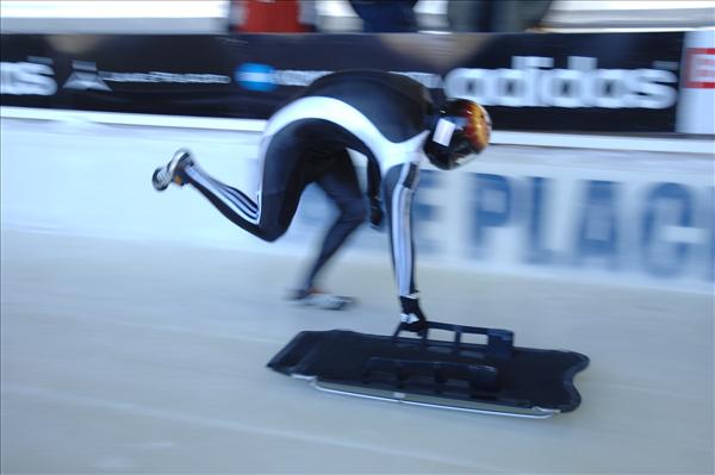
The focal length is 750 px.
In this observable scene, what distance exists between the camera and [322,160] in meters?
2.89

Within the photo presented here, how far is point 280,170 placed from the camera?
107 inches

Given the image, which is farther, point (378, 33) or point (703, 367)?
point (378, 33)

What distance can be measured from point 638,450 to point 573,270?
155cm

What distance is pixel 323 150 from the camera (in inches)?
109

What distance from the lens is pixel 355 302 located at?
3223 mm

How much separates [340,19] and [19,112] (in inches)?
83.8

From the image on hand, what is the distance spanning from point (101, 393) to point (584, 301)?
6.44ft

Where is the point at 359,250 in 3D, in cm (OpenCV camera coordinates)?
(1, 7, 388)

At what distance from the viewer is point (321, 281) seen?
3.23 meters

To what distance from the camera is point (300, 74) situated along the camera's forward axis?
155 inches

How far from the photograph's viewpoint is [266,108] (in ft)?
13.3

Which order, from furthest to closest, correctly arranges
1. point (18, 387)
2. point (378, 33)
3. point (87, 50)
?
1. point (87, 50)
2. point (378, 33)
3. point (18, 387)

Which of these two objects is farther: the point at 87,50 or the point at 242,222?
the point at 87,50

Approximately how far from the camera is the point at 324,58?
152 inches

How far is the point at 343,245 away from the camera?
311 centimetres

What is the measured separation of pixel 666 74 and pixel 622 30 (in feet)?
0.99

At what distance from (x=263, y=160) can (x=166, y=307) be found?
87 cm

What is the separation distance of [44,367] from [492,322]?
5.46 feet

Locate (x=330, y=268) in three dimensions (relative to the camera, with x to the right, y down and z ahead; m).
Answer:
(-0.13, 0.15, 3.67)

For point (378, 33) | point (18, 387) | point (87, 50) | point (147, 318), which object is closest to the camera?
point (18, 387)

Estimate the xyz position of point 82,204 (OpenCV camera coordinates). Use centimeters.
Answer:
(-166, -20, 452)

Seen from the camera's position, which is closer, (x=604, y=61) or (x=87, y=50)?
(x=604, y=61)
